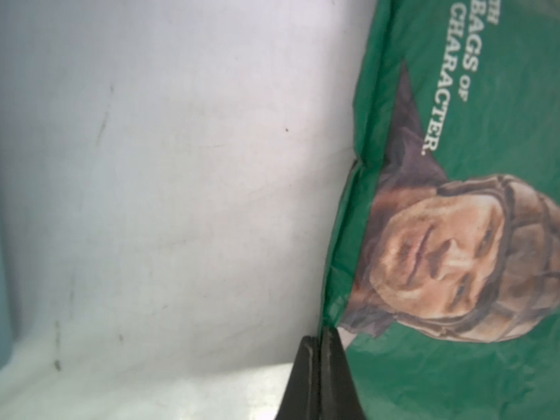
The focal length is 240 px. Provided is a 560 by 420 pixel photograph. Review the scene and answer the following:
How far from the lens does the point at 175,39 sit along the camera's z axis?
0.263 ft

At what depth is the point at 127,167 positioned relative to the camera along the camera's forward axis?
82mm

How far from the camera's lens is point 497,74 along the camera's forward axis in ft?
0.243

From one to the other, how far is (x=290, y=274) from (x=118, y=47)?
3.57 inches

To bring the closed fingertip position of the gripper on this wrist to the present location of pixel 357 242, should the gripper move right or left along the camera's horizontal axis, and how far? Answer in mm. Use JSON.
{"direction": "right", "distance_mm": 20}

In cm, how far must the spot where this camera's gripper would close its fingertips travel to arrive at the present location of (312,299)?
1.7

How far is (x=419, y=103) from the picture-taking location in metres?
0.075

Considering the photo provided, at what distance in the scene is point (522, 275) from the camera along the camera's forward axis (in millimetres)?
91

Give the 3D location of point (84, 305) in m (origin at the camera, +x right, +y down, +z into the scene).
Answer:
(-0.063, 0.029, 0.084)

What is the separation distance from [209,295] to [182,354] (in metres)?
0.022

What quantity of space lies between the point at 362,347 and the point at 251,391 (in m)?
0.047

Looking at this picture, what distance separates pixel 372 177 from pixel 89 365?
0.115m

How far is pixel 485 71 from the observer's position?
2.89 inches

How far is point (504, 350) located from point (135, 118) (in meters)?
0.174

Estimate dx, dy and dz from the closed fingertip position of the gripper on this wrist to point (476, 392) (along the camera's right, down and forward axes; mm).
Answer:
(82, 29, 6)

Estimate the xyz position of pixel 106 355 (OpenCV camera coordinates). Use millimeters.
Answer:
(-58, 46, 86)

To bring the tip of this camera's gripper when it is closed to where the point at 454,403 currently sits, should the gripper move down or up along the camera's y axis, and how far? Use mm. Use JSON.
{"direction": "down", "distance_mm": 34}

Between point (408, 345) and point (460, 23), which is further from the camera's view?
point (408, 345)

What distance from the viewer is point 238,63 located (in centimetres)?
8.2

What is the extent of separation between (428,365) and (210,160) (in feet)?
0.395

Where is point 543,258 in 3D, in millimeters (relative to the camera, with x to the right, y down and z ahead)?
(114, 20, 90)

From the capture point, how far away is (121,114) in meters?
0.080

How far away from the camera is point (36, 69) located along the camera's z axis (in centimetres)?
7.7
